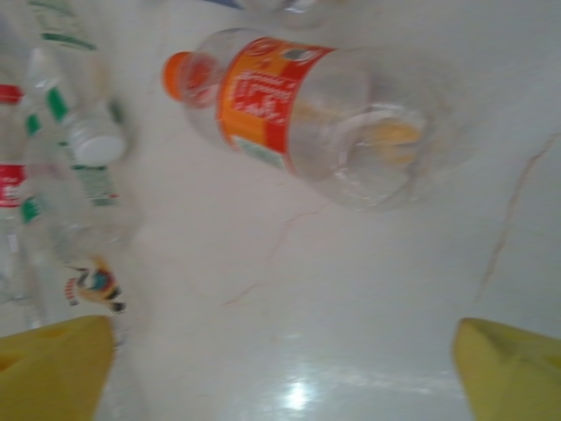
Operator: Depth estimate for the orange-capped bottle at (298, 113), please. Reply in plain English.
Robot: Close to 12.5cm.
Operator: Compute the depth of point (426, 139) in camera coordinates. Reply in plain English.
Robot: Close to 11.6cm.
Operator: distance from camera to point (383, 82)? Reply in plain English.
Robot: I'd estimate 11.3cm.
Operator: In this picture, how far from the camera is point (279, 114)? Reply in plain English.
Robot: The depth is 13.0cm.
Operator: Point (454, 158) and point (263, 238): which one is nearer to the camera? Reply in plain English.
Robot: Point (454, 158) is closest.
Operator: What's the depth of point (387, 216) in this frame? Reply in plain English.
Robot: Looks like 16.8cm.
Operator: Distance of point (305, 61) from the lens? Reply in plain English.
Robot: 12.9cm from the camera.
